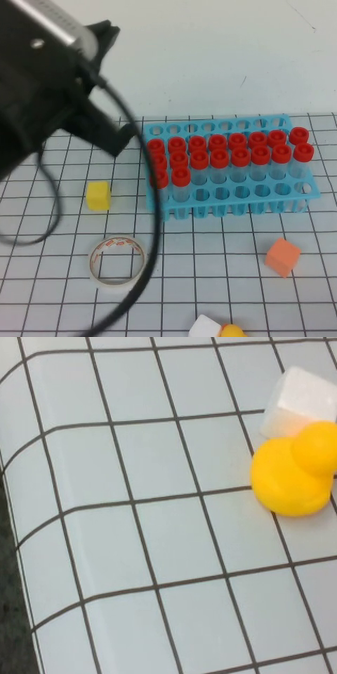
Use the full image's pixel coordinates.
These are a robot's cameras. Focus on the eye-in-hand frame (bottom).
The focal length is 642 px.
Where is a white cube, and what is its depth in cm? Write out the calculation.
Location: (301, 398)
Edge pixels: (271, 397), (325, 420)
Size in the image = sqrt((325 - 271)**2 + (420 - 397)**2) = 59 px
True size ~ 3.5 cm
Distance = focal length * true size / size in the image = 642 * 3.5 / 59 = 38.1 cm
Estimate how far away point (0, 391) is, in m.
0.395
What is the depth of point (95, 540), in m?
0.352
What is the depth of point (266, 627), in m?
0.355
